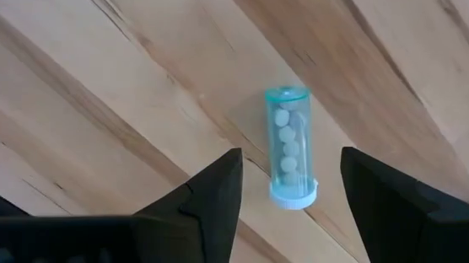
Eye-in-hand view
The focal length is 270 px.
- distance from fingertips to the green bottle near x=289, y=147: 4.5 centimetres
